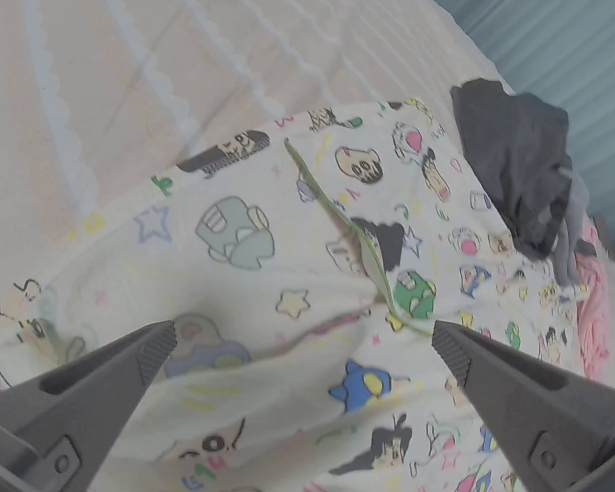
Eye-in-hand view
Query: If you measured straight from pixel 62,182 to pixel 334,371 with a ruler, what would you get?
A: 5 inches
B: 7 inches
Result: B
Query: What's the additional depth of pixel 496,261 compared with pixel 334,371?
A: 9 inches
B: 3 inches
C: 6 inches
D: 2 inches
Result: C
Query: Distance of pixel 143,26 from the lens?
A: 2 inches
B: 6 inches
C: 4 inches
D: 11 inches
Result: B
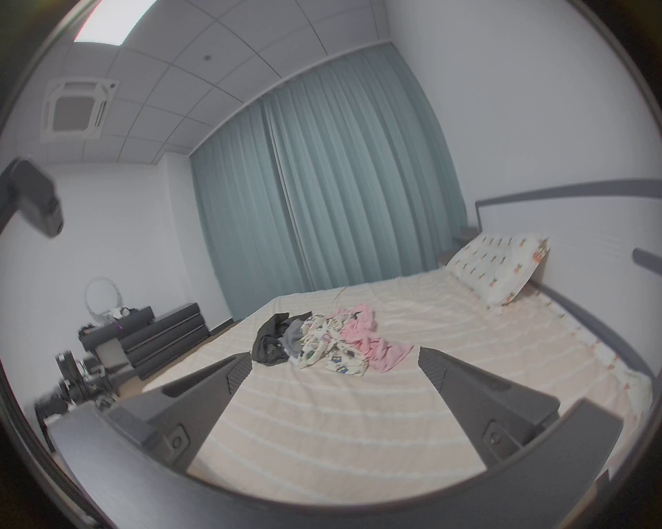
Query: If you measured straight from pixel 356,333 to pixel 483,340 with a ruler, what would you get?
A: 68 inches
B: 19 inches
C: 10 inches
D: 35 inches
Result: B
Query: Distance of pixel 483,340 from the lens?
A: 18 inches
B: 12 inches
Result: A
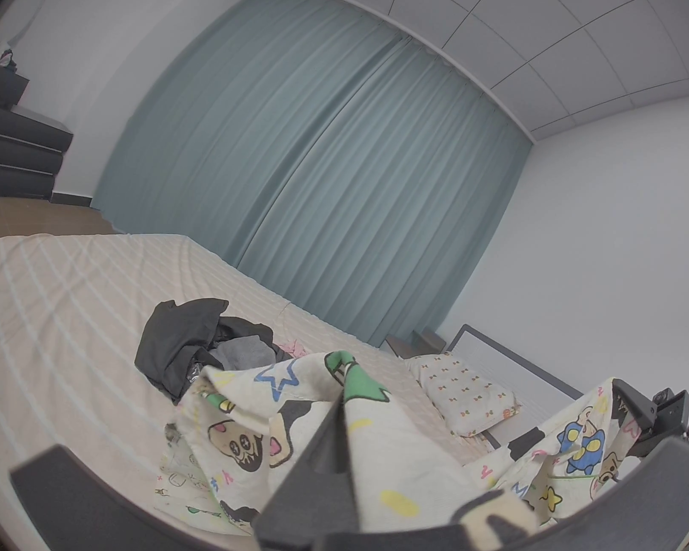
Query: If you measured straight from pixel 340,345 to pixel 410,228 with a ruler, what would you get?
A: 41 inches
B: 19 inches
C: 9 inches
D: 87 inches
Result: A
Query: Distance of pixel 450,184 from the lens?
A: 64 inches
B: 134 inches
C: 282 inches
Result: A
